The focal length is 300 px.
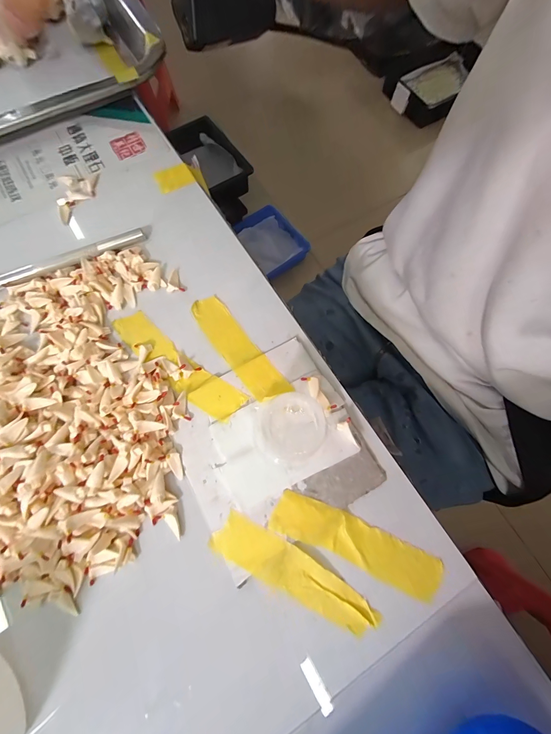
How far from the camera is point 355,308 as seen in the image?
1.099 feet

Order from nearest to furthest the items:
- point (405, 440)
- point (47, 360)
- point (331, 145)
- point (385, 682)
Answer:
point (385, 682), point (47, 360), point (405, 440), point (331, 145)

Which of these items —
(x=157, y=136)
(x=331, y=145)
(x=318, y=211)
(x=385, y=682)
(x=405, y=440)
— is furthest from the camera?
(x=318, y=211)

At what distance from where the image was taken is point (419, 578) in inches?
5.69

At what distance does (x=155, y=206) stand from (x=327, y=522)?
0.745 ft

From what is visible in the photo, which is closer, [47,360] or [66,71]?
[47,360]

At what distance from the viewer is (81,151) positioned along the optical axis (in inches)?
8.80

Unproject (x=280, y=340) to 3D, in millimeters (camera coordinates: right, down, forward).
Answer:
(3, -16, 181)

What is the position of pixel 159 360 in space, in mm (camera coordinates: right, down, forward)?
(-68, -4, 175)

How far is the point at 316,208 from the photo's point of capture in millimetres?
1617

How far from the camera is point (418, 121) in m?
1.291

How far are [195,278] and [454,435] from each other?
10.79 inches

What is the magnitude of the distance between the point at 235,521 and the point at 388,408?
201 mm

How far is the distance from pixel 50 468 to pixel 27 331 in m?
0.090

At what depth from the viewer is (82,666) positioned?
14.0cm

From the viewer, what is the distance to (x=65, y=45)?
247 mm

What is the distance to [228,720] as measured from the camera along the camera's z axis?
0.133 meters

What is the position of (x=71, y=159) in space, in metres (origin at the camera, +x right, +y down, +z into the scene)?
(-0.151, -0.153, 0.222)

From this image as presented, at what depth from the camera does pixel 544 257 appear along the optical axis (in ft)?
0.588

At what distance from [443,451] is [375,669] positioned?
0.641 ft

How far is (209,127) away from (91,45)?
94.6 centimetres

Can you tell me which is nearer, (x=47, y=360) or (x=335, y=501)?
(x=335, y=501)

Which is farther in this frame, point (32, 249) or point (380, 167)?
point (380, 167)
